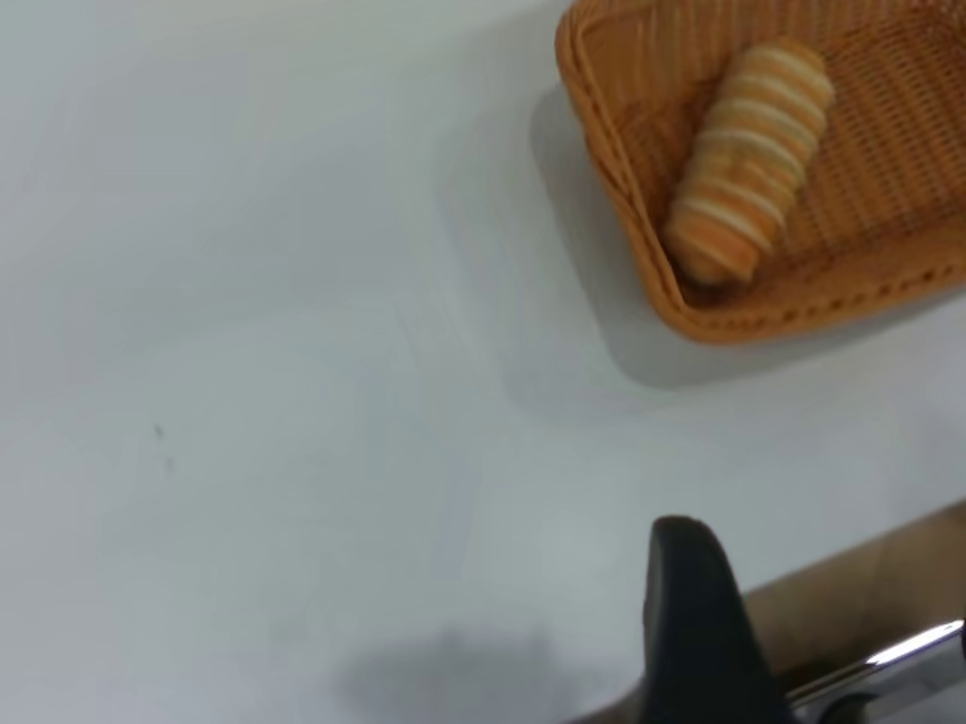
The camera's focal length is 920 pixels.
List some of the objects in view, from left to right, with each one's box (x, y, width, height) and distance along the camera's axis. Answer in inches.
- brown wicker basket: [557, 0, 409, 342]; 20.8 in
- striped bread roll: [664, 38, 169, 247]; 19.4 in

